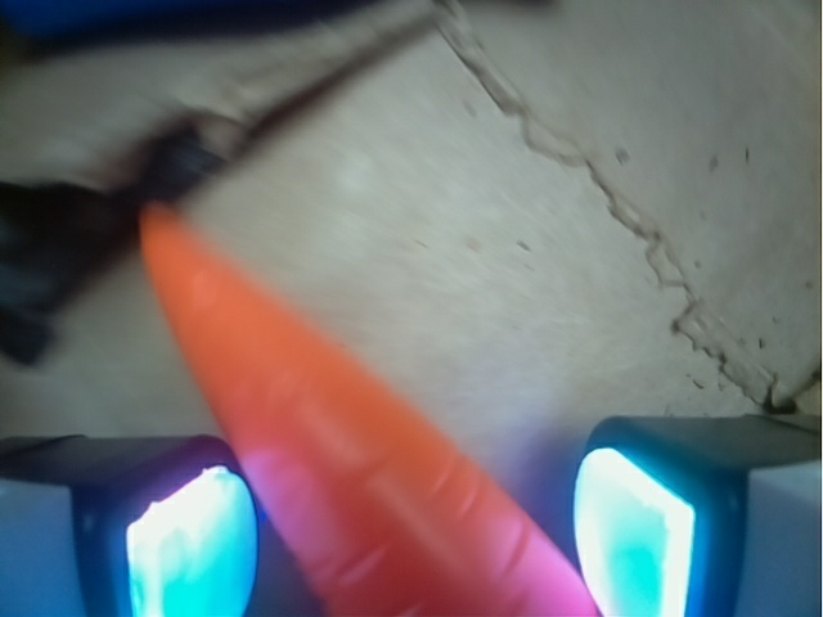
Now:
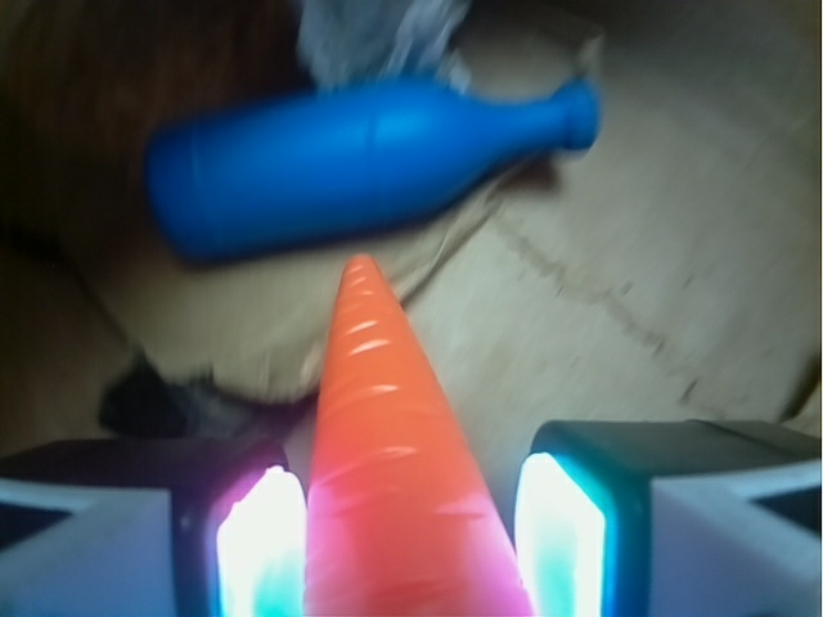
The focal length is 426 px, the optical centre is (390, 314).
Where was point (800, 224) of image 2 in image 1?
out of view
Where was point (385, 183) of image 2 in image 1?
out of view
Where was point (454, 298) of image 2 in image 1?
[365, 125]
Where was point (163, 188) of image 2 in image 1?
out of view
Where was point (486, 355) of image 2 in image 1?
[396, 212]
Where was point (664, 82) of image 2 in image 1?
out of view
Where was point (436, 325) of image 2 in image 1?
[331, 158]
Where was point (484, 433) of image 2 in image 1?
[369, 322]
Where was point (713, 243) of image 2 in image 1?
[752, 121]
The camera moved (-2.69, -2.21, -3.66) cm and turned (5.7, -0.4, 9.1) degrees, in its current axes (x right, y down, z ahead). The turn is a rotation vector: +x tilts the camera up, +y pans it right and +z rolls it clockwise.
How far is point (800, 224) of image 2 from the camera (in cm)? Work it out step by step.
In image 1: out of view, so can't triangulate
Depth by eye ≈ 11.8 cm
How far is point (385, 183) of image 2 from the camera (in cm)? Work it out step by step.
In image 1: out of view, so can't triangulate
Depth by eye ≈ 10.4 cm
